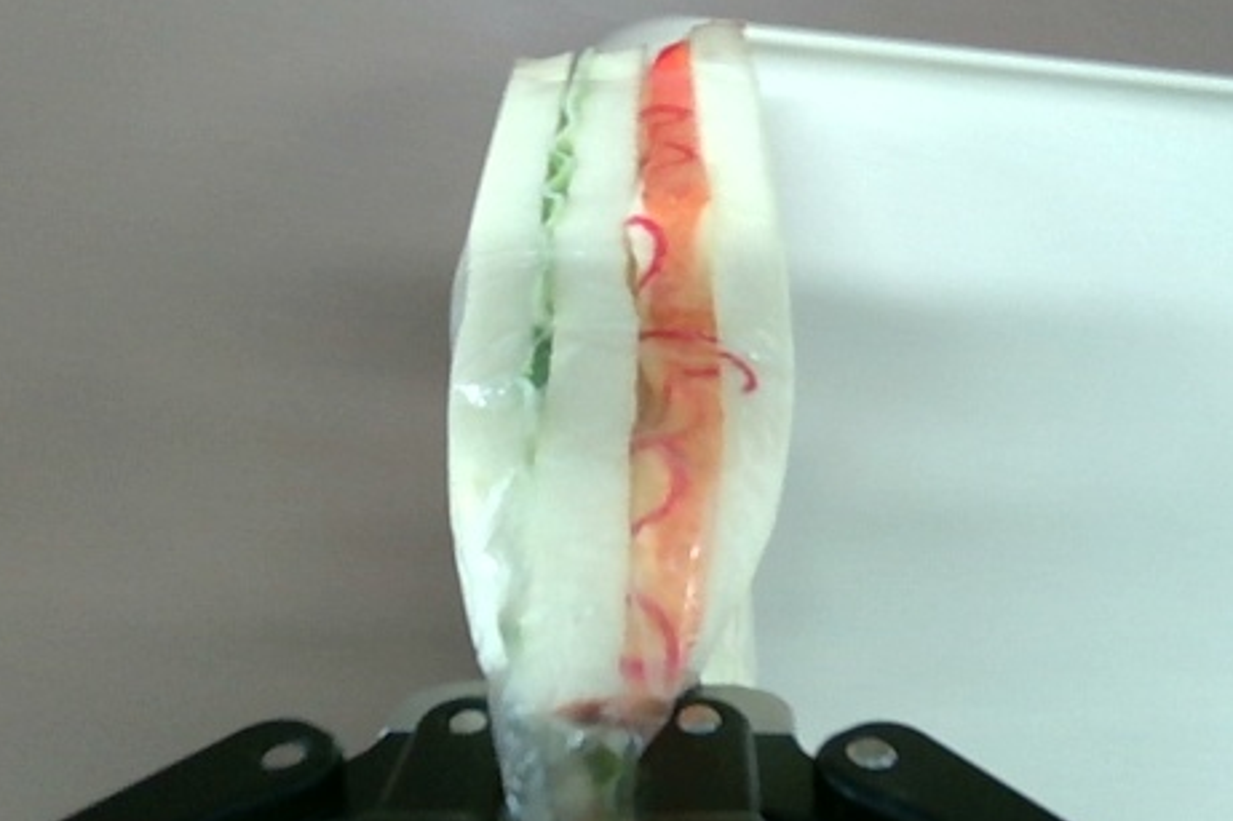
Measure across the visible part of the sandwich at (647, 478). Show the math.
True span ≈ 4.2 cm
Endpoints: (450, 478), (785, 478)
Span in the image = 785 − 450 = 335 px
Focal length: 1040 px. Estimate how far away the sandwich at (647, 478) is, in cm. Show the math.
Depth = focal length × true span ÷ span in the image = 1040 × 4.2 ÷ 335 = 13.0 cm
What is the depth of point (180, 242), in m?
0.270
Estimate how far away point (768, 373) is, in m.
0.139
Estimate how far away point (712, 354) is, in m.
0.137
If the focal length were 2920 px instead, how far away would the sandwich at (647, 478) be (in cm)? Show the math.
Depth = focal length × true span ÷ span in the image = 2920 × 4.2 ÷ 335 = 36.6 cm
